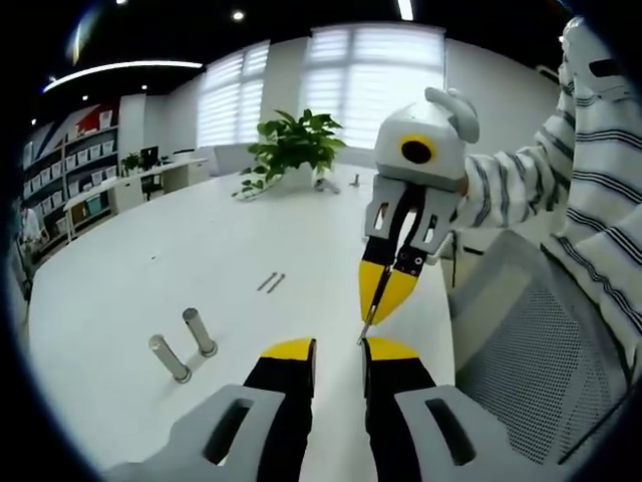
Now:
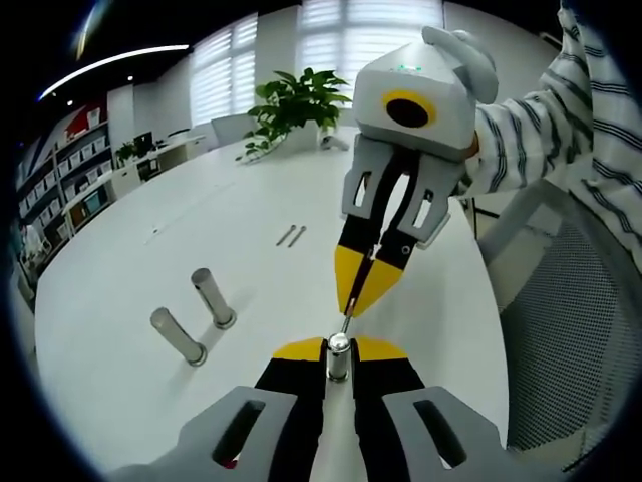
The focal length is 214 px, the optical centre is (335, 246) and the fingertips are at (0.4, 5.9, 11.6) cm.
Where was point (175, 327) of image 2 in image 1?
[167, 351]
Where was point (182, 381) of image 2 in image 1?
[169, 392]
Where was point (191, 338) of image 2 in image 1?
[179, 361]
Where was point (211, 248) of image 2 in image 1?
[201, 284]
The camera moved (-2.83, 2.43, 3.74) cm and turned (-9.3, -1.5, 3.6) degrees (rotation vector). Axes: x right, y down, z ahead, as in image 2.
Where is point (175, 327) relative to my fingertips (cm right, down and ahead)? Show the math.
In image 1: (167, 351)
Lens distortion: too large to triangulate
Depth by eye ≈ 12.3 cm
Right of the camera ≈ -12.5 cm
Down from the camera ≈ 6.3 cm
From the fingertips = (right, down, depth) − fingertips = (-12.5, 6.3, 12.3) − (0.4, 5.9, 11.6) = (-12.9, 0.4, 0.7) cm
Between the fingers? no
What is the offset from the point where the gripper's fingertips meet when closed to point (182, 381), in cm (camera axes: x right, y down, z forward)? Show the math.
In image 1: (169, 392)
Lens distortion: too large to triangulate
Depth by eye ≈ 12.7 cm
Right of the camera ≈ -14.0 cm
Down from the camera ≈ 12.3 cm
From the fingertips = (right, down, depth) − fingertips = (-14.0, 12.3, 12.7) − (0.4, 5.9, 11.6) = (-14.4, 6.4, 1.1) cm
Between the fingers? no
